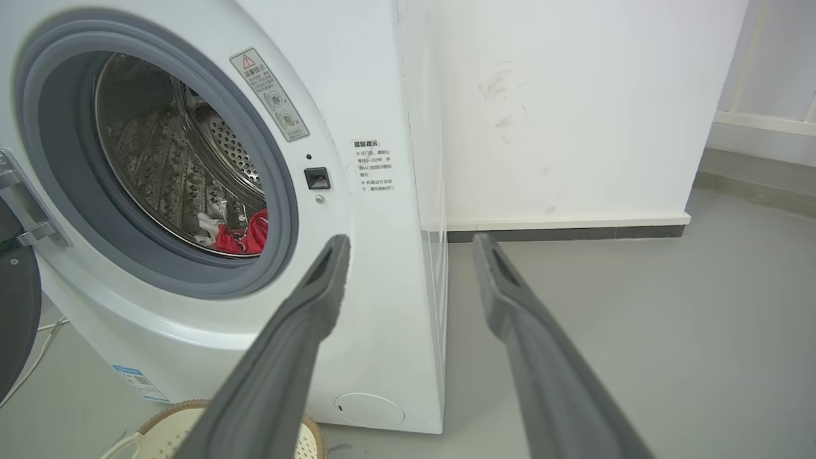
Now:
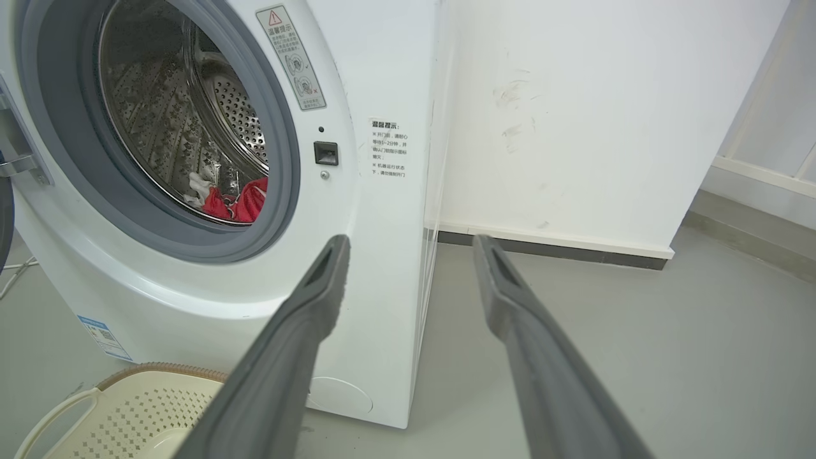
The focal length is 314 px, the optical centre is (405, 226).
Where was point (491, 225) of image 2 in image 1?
[499, 218]
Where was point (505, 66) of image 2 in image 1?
[487, 60]
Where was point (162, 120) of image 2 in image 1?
[165, 168]
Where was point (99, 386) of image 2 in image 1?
[141, 430]
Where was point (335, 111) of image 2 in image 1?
[318, 138]
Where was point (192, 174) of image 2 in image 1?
[201, 215]
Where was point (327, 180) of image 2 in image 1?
[322, 203]
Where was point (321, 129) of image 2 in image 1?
[308, 156]
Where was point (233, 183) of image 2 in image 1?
[241, 217]
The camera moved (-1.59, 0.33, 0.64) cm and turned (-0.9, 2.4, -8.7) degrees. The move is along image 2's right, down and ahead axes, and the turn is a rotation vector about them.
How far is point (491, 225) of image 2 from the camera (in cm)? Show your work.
Same point in image 1: (499, 218)
Lens distortion: small
Without the rotation = (499, 218) rotated by (0.9, -2.4, 8.7) degrees = (485, 226)
Shift in x = 485 − 491 = -6 px, too small to triangulate
Depth ≈ 95.0 cm
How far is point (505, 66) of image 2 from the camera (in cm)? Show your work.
Same point in image 1: (487, 60)
Lens distortion: small
Without the rotation = (487, 60) rotated by (0.9, -2.4, 8.7) degrees = (498, 69)
Shift in x = 498 − 505 = -7 px, too small to triangulate
Depth ≈ 72.8 cm
